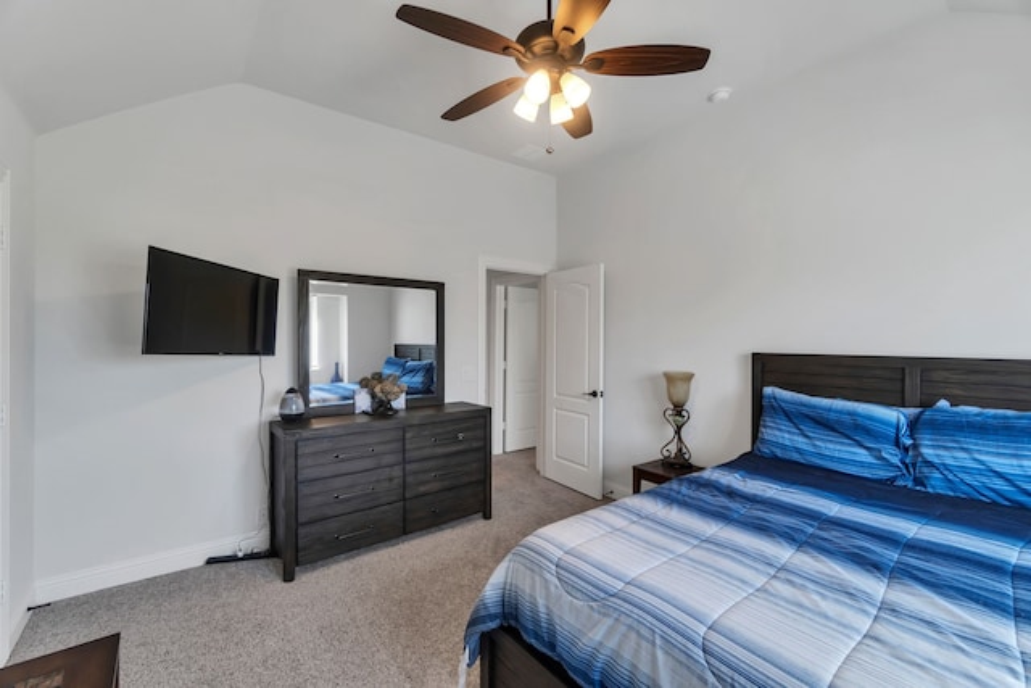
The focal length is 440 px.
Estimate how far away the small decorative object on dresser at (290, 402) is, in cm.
285.4
